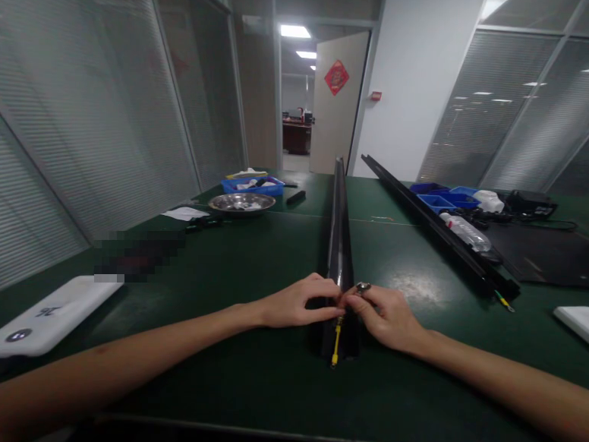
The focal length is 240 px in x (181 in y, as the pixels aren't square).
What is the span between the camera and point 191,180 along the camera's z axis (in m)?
2.498

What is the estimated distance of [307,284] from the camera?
1.195ft

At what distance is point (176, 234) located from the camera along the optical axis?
646 mm

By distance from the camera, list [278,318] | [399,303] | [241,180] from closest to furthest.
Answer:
[399,303] < [278,318] < [241,180]

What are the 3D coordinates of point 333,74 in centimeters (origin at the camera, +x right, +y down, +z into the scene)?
(49.1, -234.3, 277.7)

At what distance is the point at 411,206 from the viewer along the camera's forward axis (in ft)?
2.629

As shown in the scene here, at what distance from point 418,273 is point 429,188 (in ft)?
2.127

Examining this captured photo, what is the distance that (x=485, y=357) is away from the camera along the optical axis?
0.251 meters

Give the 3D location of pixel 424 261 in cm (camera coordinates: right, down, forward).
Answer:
(32.1, 13.2, 53.6)

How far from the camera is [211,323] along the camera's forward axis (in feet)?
1.065

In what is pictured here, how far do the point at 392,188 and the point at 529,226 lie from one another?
549 millimetres

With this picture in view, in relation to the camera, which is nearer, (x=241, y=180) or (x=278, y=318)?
(x=278, y=318)

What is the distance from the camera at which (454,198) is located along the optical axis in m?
0.841

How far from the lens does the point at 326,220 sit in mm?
715

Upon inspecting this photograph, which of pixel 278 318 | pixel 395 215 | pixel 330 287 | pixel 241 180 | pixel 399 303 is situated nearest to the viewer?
pixel 399 303

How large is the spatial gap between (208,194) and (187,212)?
7.51 inches

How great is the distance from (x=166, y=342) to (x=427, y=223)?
0.688m

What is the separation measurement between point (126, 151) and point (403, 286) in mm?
2129

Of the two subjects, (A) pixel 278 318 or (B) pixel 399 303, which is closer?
(B) pixel 399 303

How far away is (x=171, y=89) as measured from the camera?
1.976 m

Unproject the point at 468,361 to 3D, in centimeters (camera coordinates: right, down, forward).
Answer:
(20.7, 22.2, 25.0)

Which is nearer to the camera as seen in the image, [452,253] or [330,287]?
[330,287]

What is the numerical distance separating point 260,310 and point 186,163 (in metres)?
2.405
